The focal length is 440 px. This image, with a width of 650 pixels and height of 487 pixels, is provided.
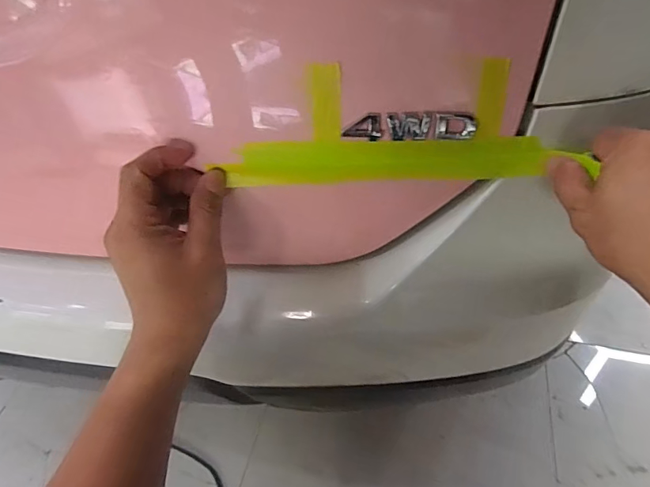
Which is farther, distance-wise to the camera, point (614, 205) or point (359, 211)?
point (359, 211)

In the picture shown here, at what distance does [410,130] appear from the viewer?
11.43 inches

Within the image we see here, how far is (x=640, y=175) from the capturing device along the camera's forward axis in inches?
8.95

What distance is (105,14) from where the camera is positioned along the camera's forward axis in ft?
3.178

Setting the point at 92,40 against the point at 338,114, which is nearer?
the point at 338,114

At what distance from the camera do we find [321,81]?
0.914ft

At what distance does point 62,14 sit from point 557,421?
132.7 centimetres

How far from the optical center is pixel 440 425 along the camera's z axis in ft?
2.931

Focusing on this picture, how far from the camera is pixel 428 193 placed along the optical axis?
0.338 m

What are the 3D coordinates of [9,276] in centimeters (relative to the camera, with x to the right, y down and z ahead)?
(-98.6, 10.2, 138.0)

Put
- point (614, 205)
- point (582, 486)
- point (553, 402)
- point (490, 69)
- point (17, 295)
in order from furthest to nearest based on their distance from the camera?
point (17, 295)
point (553, 402)
point (582, 486)
point (490, 69)
point (614, 205)

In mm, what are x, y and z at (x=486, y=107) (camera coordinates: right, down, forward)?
(106, -89, 289)

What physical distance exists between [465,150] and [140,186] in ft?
0.691

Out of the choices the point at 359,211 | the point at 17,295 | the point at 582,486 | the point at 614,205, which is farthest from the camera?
the point at 17,295

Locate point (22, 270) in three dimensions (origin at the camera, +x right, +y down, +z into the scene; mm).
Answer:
(-956, 86, 1397)

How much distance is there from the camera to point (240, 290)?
37.8 cm

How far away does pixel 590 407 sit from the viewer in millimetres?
915

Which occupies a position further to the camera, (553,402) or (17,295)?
(17,295)

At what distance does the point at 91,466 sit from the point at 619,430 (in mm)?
970

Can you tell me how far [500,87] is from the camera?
0.934 ft

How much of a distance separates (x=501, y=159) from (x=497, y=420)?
0.771 meters

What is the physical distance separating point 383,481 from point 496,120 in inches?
30.54
